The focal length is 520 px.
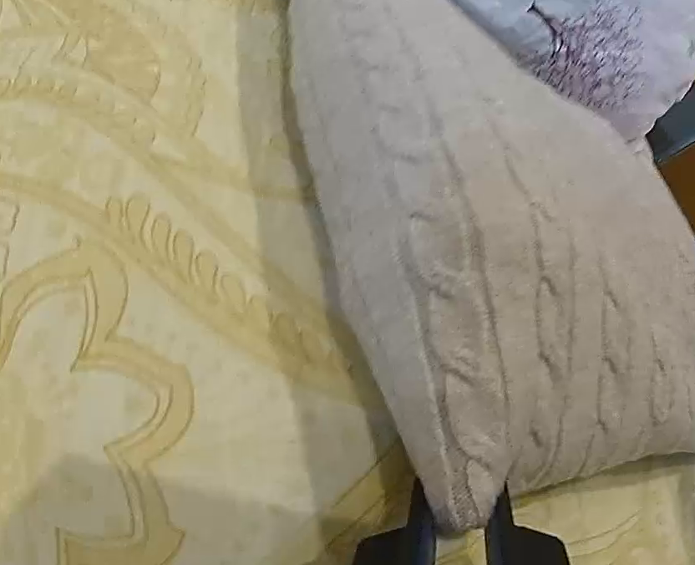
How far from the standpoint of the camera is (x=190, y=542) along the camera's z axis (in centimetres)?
9.1

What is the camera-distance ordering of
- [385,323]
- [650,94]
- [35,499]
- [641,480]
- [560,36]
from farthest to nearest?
[650,94], [560,36], [641,480], [385,323], [35,499]

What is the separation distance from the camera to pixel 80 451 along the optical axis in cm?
9.0

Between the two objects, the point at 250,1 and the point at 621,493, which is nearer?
the point at 621,493

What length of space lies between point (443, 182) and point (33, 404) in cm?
11.0

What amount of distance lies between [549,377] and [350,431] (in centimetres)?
5.6

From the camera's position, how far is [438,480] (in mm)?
109

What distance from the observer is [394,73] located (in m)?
0.15

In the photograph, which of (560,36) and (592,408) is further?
(560,36)

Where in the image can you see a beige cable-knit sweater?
(506, 260)

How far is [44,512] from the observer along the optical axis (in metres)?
0.08

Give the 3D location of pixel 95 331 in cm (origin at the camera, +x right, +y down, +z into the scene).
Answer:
(-5.7, 0.8, 10.5)

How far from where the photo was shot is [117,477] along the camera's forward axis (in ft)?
0.30

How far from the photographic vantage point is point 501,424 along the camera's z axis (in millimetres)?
117

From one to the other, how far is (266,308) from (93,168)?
0.06 meters

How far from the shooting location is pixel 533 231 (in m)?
0.14

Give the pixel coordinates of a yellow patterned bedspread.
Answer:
(5, 327)

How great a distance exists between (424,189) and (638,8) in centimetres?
28.2

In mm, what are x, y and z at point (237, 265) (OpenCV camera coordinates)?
(-29, -5, 136)
